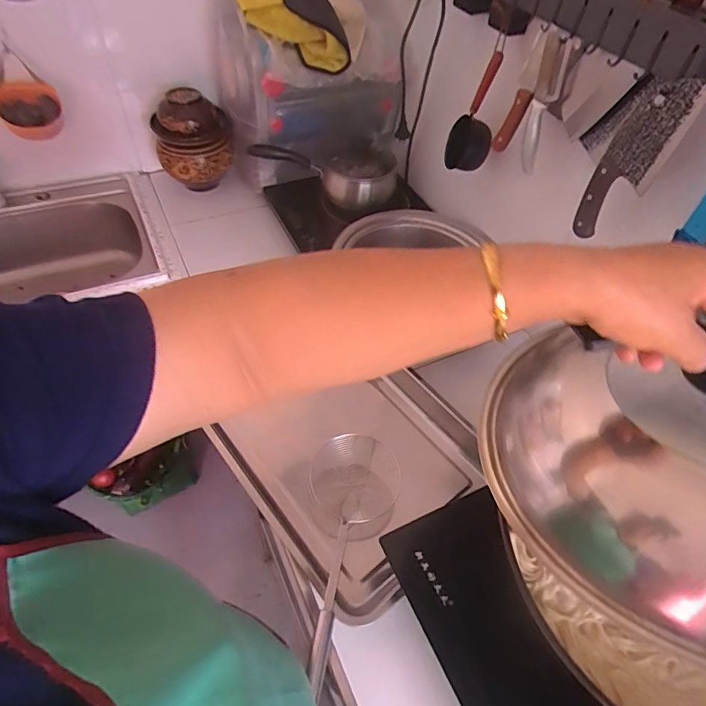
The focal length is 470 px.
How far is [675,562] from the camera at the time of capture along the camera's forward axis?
33.8 cm

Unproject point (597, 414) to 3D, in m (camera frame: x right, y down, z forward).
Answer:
(0.210, 0.053, 0.403)

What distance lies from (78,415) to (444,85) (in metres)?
1.037

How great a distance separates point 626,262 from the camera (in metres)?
0.253

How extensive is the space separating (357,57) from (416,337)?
3.284ft

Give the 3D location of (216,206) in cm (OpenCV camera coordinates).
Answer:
(-35.7, -38.5, 122.5)

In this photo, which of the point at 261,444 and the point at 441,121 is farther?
the point at 441,121

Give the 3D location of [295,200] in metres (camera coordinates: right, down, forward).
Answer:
(-0.147, -0.392, 1.206)

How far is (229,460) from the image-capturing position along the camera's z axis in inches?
28.20

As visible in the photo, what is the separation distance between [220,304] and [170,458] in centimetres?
119.8

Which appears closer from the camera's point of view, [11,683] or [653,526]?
[11,683]

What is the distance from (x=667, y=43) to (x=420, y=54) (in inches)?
20.23

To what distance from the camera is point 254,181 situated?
119.3 centimetres

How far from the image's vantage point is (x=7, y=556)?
0.605ft

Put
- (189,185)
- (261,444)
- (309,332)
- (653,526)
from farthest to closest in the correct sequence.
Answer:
1. (189,185)
2. (261,444)
3. (653,526)
4. (309,332)

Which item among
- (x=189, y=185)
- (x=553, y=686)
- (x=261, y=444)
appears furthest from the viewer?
(x=189, y=185)

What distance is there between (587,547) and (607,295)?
23.9cm

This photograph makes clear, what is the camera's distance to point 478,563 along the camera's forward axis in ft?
2.166

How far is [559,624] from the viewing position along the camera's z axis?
16.57 inches

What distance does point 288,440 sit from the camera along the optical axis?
786 millimetres

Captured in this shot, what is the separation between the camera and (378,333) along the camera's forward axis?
0.887 ft

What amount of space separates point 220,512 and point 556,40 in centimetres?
135.4

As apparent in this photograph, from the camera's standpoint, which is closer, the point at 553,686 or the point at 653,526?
the point at 653,526
